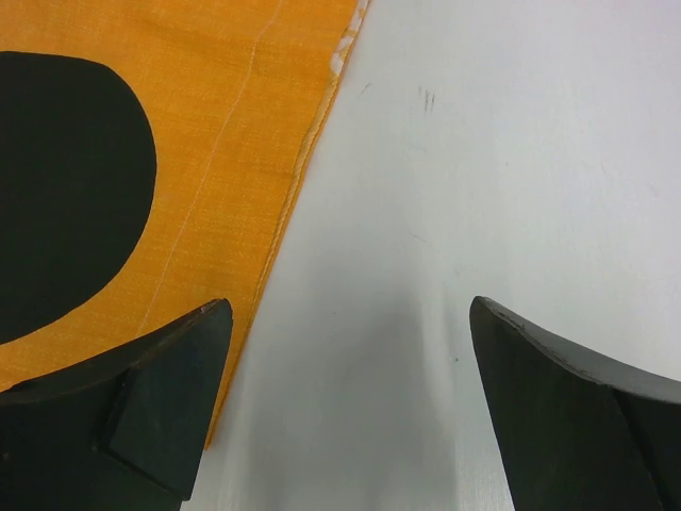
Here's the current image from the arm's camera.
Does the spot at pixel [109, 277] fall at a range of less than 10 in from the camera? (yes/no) yes
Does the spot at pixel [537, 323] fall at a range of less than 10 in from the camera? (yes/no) yes
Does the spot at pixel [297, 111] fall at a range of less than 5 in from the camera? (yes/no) no
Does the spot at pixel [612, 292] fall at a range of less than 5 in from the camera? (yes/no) no
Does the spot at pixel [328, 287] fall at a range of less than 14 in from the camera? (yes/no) yes
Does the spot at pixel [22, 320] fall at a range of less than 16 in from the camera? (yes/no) yes
